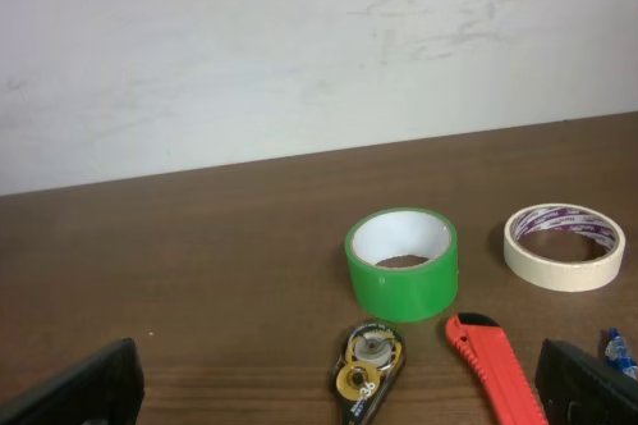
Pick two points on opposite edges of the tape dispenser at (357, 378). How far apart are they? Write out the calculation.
True size ≈ 4.1 cm
Endpoints: (335, 366), (385, 395)
Size in pixels = √((385 − 335)² + (395 − 366)²) = 58 px
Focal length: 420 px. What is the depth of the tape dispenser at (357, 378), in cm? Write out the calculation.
Depth = focal length × true size / size in pixels = 420 × 4.1 / 58 = 29.7 cm
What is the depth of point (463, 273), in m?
0.358
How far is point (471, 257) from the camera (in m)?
0.374
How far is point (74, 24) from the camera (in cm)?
56.1
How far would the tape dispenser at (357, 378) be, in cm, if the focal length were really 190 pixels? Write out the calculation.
Depth = focal length × true size / size in pixels = 190 × 4.1 / 58 = 13.4 cm
